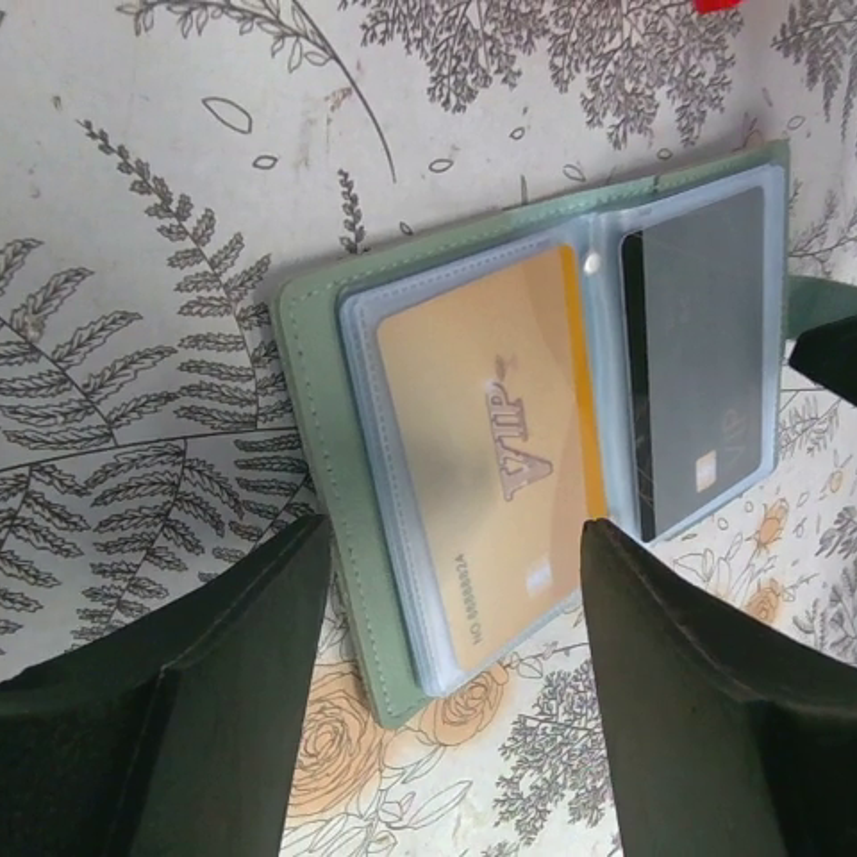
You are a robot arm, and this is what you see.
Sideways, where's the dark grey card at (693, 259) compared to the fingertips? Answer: 5.9 centimetres right or so.
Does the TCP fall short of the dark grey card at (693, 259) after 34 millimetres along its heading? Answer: Yes
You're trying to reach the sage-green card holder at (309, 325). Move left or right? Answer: I'm going with left.
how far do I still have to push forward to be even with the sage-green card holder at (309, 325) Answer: 2.4 centimetres in the pointing direction.
